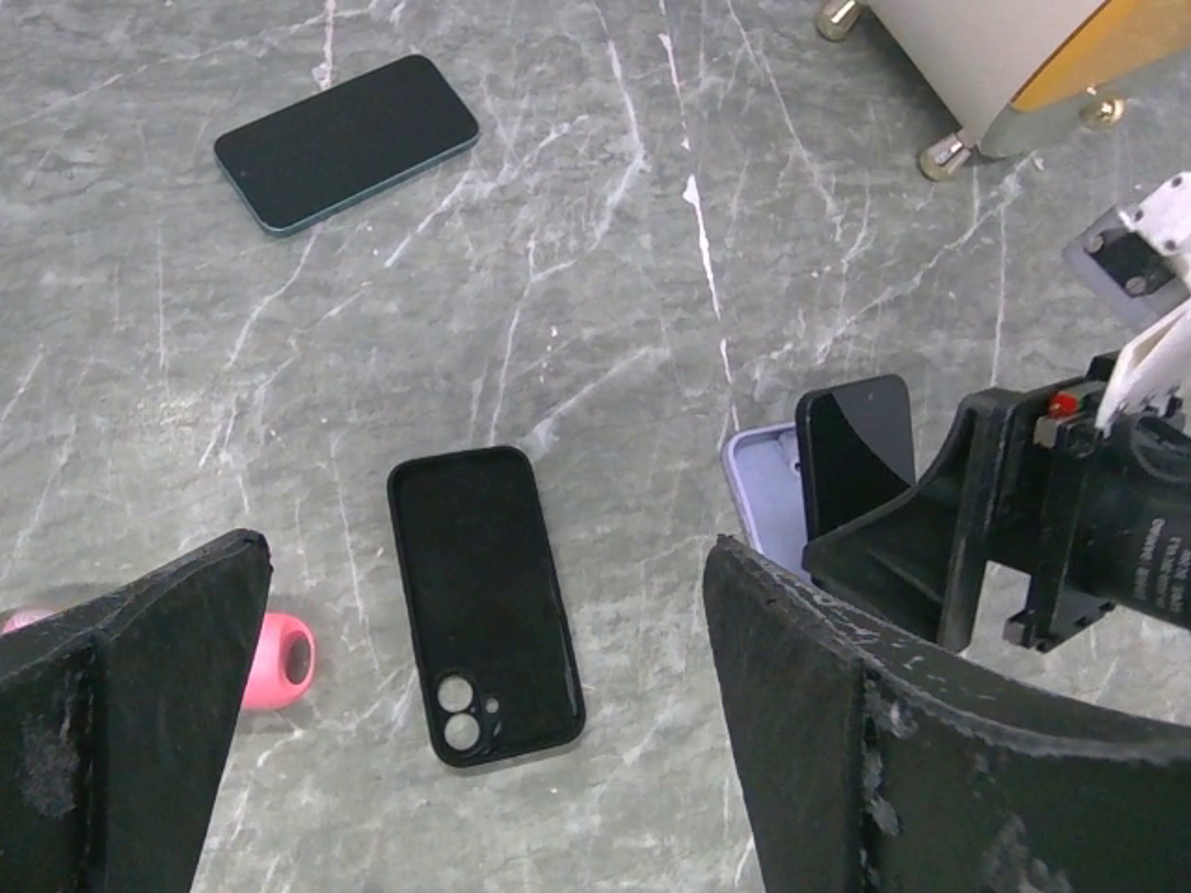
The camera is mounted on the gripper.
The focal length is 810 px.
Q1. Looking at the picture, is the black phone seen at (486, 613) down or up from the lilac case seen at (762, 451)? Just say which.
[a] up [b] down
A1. b

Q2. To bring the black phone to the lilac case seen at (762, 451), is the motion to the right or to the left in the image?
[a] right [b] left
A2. a

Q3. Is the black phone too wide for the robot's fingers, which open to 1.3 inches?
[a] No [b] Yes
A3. b

